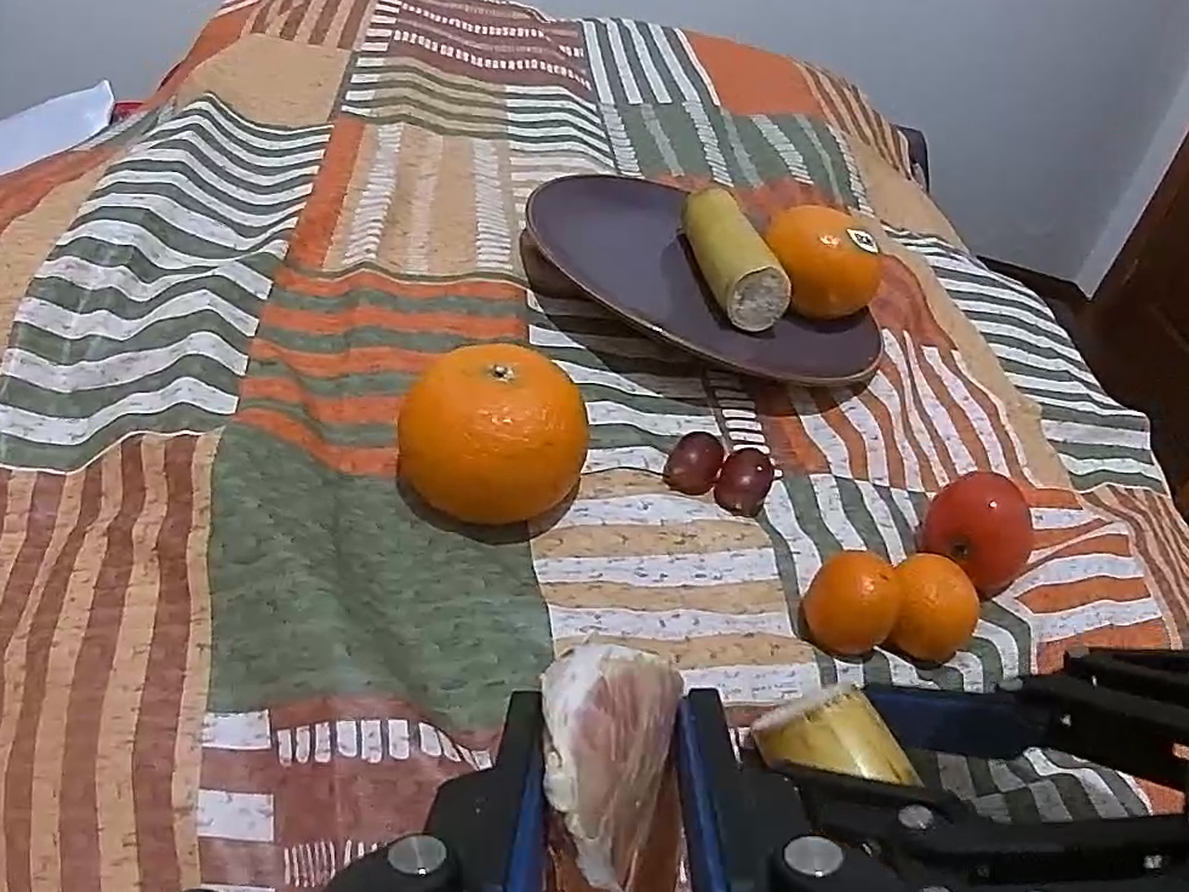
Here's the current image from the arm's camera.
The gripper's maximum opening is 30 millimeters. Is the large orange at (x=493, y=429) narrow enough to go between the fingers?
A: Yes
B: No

B

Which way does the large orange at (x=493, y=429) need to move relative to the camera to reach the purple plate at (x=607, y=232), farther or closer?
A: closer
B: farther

B

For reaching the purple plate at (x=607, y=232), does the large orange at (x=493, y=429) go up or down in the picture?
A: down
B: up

B

